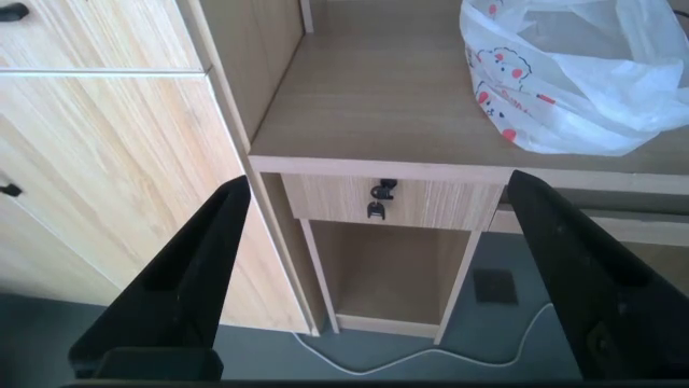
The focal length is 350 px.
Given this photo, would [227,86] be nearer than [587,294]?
No

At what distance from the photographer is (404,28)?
2.037ft

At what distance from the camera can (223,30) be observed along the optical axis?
14.49 inches

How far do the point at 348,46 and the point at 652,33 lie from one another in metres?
0.40

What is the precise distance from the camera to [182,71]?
362 millimetres

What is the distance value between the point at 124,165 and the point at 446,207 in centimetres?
44.9

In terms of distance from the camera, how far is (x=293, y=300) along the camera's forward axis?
0.76 metres

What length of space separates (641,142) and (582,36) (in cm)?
23.1

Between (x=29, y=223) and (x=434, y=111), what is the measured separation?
0.73 meters

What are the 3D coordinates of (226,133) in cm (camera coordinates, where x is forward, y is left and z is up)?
(41.8, 14.1, 8.1)

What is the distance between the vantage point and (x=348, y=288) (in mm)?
928

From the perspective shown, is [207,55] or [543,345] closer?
[207,55]

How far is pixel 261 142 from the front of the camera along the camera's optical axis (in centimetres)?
45.6

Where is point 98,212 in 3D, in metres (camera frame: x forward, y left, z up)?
(0.584, 0.411, -0.019)

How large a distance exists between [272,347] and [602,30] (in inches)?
37.80

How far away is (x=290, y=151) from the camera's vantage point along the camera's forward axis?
1.451 feet

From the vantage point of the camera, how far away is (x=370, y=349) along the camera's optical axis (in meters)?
0.95

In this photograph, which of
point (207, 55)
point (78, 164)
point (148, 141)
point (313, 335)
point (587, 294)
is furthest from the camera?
point (313, 335)

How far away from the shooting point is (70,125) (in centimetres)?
43.8

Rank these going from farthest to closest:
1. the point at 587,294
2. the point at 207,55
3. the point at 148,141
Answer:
1. the point at 148,141
2. the point at 207,55
3. the point at 587,294

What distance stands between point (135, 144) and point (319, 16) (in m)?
0.40

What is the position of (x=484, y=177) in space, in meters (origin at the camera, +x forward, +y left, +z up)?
(0.418, -0.165, 0.028)

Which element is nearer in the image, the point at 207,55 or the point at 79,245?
the point at 207,55
